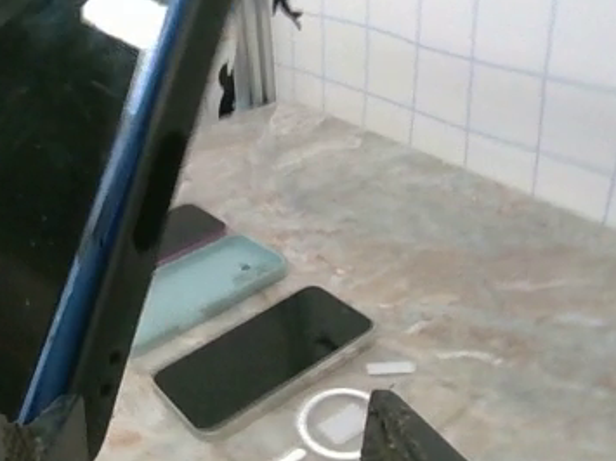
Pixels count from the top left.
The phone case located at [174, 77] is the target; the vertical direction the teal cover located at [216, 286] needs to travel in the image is up.
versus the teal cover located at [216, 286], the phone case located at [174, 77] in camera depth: closer
